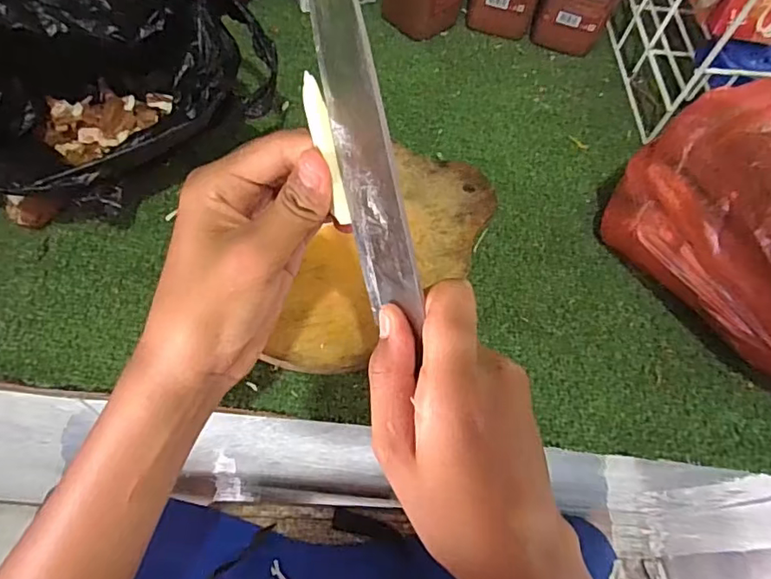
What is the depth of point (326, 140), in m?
0.216
